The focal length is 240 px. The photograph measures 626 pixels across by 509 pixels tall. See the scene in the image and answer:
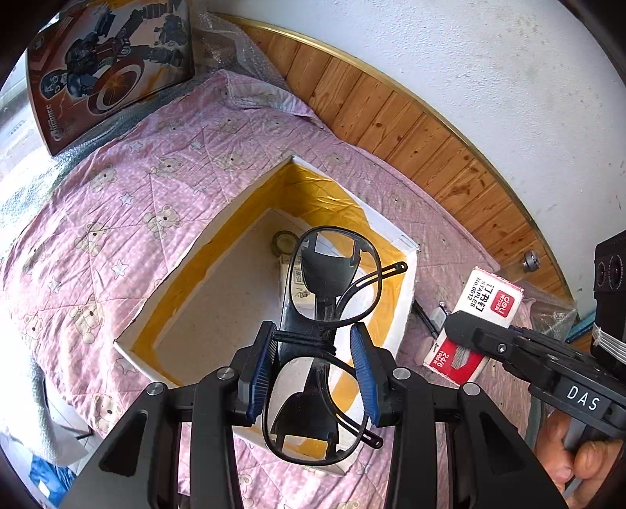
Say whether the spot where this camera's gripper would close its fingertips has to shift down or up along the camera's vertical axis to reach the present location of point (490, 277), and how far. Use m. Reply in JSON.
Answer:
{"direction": "up", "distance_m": 0.028}

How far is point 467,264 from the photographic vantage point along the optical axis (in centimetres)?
60.4

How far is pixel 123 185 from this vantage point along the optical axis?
0.30 metres

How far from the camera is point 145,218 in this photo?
30.2 cm

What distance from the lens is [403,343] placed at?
38.8 cm

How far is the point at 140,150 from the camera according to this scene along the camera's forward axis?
1.094 feet

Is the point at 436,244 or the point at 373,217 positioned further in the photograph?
the point at 436,244

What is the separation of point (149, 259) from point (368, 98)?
0.60 metres

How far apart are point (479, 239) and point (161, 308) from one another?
33.49 inches

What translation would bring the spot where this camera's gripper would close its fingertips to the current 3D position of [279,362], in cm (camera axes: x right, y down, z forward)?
(-1.6, 1.3, -2.0)

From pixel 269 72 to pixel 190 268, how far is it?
0.58 m

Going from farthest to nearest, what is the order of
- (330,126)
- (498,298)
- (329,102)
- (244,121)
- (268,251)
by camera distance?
(330,126)
(329,102)
(244,121)
(268,251)
(498,298)

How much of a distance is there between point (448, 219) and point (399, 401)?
72.8 centimetres

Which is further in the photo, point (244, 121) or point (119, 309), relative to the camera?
point (244, 121)

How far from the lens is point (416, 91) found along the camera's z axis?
1.448 ft

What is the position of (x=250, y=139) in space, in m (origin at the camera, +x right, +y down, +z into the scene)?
(-0.139, -0.280, 0.472)

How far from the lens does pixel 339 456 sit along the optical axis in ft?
0.30

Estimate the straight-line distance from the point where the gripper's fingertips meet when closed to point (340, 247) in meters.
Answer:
0.05

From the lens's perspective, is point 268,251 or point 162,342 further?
point 268,251

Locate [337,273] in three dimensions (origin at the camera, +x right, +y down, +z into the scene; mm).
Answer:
(13, 4, 129)

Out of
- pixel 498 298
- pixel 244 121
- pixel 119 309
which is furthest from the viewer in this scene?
pixel 244 121

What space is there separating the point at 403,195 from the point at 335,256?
0.56 m

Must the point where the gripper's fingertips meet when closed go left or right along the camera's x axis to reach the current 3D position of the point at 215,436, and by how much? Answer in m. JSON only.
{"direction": "left", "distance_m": 0.026}

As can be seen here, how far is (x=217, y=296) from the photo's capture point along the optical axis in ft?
0.99

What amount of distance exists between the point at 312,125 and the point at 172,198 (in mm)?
440

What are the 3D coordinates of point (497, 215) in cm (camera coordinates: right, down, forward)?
(57.0, -15.3, 57.1)

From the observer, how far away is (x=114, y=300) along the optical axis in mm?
233
